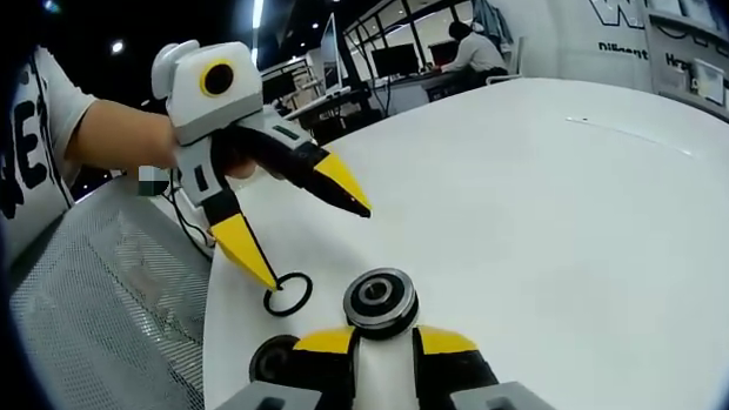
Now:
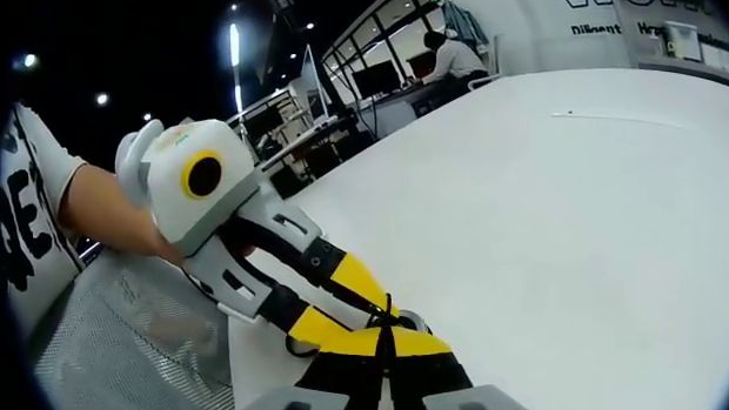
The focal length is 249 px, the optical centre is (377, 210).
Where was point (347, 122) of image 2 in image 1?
[360, 95]
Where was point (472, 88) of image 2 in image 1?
[489, 83]
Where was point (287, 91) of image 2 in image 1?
[304, 59]
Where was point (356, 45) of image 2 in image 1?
[380, 24]
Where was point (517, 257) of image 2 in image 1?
[521, 245]
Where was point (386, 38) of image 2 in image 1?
[411, 22]
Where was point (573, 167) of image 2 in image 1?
[584, 170]
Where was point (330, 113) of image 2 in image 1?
[345, 84]
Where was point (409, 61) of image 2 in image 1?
[431, 48]
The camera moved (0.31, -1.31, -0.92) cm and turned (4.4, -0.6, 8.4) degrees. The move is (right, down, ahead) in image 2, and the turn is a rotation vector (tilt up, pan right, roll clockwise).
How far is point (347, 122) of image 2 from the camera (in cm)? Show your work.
Match in image 1: (360, 95)
Lens distortion: too large to triangulate
Depth by eye ~ 75.7 cm
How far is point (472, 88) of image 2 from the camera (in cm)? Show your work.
Match in image 1: (489, 83)
Lens distortion: too large to triangulate
Depth by eye ~ 163.4 cm
